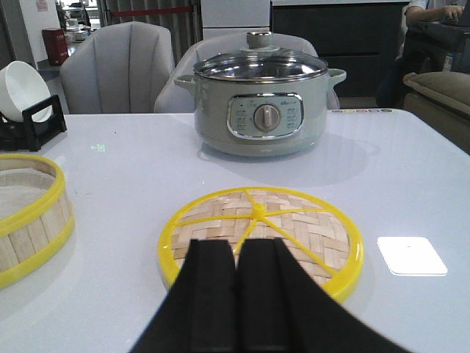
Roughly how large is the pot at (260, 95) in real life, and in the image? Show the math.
Physical size ≈ 25.9 cm
Edge pixels: (194, 65), (322, 132)
Size in pixels = sqrt((322 - 194)^2 + (132 - 65)^2) = 144 px
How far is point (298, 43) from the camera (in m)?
0.99
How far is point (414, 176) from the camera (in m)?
0.56
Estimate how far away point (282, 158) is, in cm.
62.9
